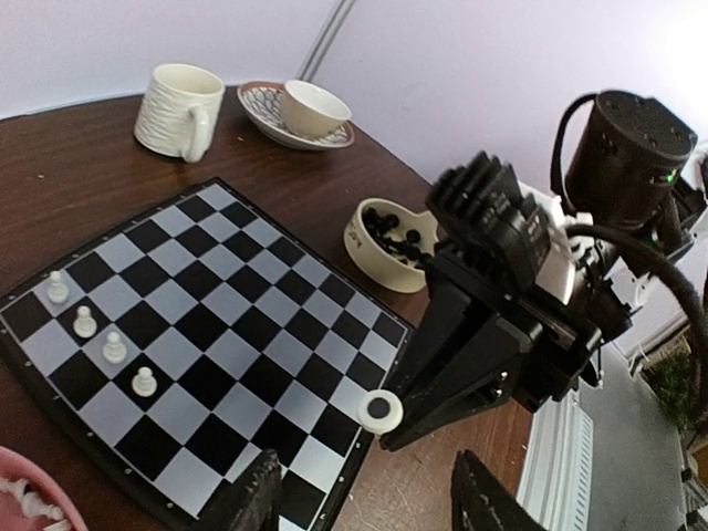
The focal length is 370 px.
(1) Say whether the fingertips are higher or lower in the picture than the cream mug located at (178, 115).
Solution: The fingertips are lower in the picture.
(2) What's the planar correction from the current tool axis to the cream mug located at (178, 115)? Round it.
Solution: Shift 21cm left and 10cm up.
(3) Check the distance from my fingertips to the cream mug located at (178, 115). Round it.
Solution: 40cm in a straight line.
